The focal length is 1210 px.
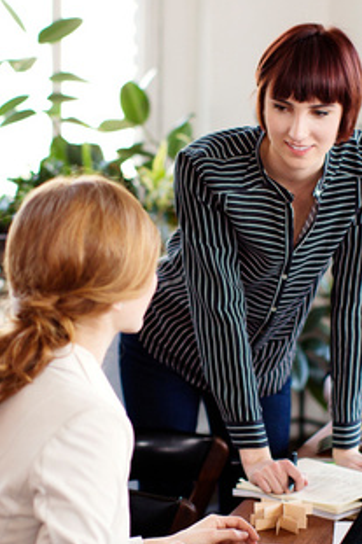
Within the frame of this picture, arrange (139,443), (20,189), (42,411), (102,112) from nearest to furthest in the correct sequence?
(42,411) < (139,443) < (20,189) < (102,112)

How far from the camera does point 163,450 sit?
7.83 ft

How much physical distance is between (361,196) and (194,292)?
0.36 metres

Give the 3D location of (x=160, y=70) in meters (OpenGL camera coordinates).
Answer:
(-0.07, 0.71, -4.31)

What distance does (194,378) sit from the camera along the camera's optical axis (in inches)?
100

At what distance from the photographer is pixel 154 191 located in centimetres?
360

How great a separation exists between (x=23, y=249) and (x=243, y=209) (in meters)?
0.77

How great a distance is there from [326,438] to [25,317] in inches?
41.2

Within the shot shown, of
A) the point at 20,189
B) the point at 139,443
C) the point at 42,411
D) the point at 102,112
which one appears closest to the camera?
the point at 42,411

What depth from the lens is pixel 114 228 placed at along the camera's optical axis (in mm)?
1537

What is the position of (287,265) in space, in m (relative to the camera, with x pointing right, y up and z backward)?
(0.20, 0.01, -2.29)

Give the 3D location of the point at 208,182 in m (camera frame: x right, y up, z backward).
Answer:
(0.05, 0.16, -2.24)

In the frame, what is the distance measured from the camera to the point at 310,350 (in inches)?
162

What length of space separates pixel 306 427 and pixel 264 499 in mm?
2403

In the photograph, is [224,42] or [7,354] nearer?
[7,354]

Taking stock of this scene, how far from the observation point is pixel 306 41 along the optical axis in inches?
84.7

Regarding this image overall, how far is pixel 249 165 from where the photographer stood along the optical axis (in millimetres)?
2258

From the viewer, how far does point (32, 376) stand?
1490 mm

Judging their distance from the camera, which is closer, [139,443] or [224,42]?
[139,443]

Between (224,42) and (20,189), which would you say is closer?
(20,189)

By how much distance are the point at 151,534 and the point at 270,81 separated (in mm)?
833

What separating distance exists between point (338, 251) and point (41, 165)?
1410 millimetres

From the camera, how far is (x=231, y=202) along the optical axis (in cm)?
223
